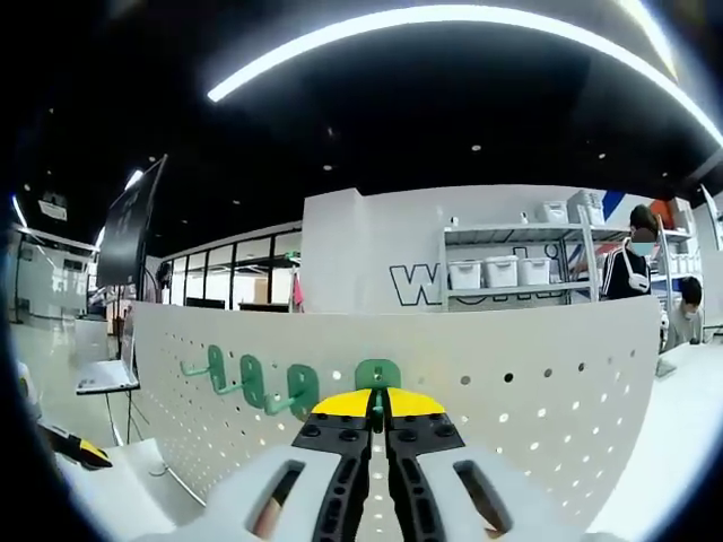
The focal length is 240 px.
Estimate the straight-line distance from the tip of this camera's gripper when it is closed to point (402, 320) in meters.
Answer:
0.032

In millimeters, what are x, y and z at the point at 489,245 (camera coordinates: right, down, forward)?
(1231, -344, 2340)

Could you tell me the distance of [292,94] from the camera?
1.555 m

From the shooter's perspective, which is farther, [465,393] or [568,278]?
[568,278]

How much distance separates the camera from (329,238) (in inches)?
109.94

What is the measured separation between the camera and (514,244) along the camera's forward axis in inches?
89.44

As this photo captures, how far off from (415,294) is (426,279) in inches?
7.92

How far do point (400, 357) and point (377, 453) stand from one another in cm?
7.1

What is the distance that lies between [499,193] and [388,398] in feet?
9.593

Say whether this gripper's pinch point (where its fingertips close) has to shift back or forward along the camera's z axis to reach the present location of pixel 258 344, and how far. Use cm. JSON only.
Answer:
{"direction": "forward", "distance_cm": 3.4}

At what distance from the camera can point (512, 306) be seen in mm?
2217

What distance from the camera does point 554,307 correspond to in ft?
0.360

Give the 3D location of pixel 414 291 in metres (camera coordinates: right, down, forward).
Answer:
(0.427, 0.154, 2.574)

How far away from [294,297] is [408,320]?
2.737 metres

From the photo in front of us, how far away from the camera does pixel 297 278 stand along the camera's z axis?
281.4 centimetres

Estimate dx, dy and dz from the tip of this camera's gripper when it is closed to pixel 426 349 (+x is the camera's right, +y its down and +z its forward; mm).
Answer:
(18, -15, 0)

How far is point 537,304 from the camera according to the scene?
84.00 inches

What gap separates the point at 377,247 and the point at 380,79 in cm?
183.1

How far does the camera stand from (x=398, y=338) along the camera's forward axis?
0.133m

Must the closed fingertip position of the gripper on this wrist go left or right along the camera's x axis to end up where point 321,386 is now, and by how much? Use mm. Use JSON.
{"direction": "left", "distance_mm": 46}

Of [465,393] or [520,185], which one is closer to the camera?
[465,393]

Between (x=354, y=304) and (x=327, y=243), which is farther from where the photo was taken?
(x=327, y=243)

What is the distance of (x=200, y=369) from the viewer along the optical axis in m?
0.184

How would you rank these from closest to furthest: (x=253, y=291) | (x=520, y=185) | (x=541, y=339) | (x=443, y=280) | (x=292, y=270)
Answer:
(x=541, y=339) < (x=443, y=280) < (x=520, y=185) < (x=292, y=270) < (x=253, y=291)

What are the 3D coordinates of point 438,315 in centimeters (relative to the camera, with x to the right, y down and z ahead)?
(3.6, 2.1, 12.9)

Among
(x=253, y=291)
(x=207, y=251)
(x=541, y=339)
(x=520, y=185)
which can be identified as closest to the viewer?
(x=541, y=339)

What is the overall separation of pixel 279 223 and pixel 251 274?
3.609 feet
